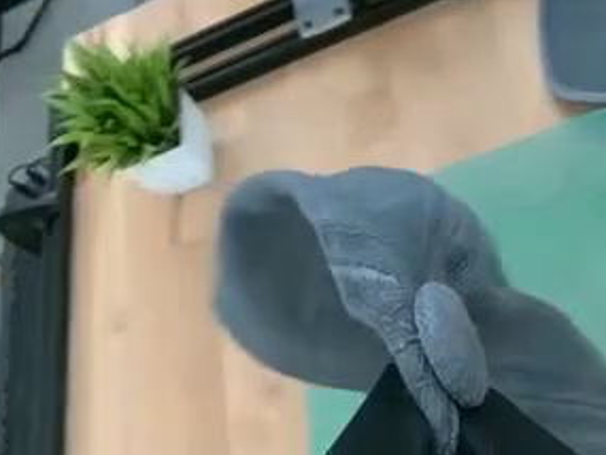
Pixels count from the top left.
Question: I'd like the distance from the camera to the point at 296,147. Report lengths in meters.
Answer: About 0.631m

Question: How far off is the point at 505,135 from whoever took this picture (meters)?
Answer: About 0.544m

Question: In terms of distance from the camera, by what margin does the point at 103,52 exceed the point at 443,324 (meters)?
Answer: About 0.465m

